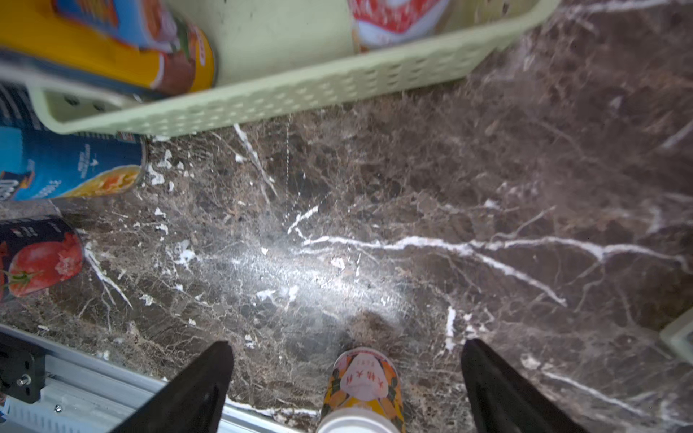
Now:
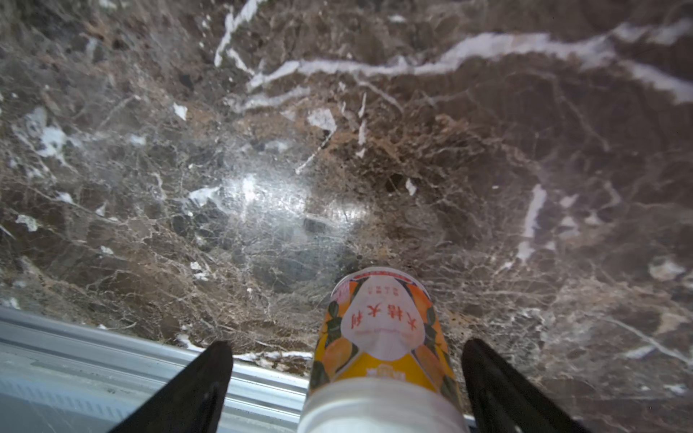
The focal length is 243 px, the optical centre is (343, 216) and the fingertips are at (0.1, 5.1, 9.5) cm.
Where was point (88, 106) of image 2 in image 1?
[214, 242]
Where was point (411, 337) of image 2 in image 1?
[379, 391]
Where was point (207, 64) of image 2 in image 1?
[283, 232]
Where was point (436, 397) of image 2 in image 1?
[388, 422]
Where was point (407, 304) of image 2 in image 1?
[379, 372]
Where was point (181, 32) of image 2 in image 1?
[274, 218]
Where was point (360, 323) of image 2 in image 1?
[351, 381]
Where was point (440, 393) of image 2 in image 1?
[390, 421]
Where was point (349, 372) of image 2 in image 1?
[344, 405]
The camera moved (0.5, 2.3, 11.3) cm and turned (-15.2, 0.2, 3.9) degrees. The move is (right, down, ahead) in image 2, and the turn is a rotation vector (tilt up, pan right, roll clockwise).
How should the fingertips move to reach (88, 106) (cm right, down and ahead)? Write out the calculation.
Same point in image 1: (214, 242)
Lens distortion: small
Corrected for the turn = (214, 242) rotated by (15.2, -0.2, -3.9) degrees = (212, 186)
Disparity in x = 212 - 88 = 124 px
Pixels from centre = 212 - 343 = -131 px
Depth = (focal length * move right - pixels from centre * move ahead) / disparity = (243 * 0.5 - (-131) * 11.3) / 124 = (121.5 - (-1480.3)) / 124 = 1601.8 / 124 = 12.9 cm
Right of the camera: about -13.6 cm
Down from the camera: about -5.5 cm
From the fingertips = (right, down, depth) - fingertips = (-13.6, -5.5, 12.9) - (0.1, 5.1, 9.5) = (-13.7, -10.6, 3.4) cm
Between the fingers? no
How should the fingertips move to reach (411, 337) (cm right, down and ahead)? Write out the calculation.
Same point in image 1: (379, 391)
Lens distortion: small, but non-square pixels can throw off triangulation
Depth by eye: about 10.1 cm
Right of the camera: about 2.8 cm
Down from the camera: about 4.7 cm
From the fingertips = (right, down, depth) - fingertips = (2.8, 4.7, 10.1) - (0.1, 5.1, 9.5) = (2.7, -0.4, 0.6) cm
Between the fingers? maybe
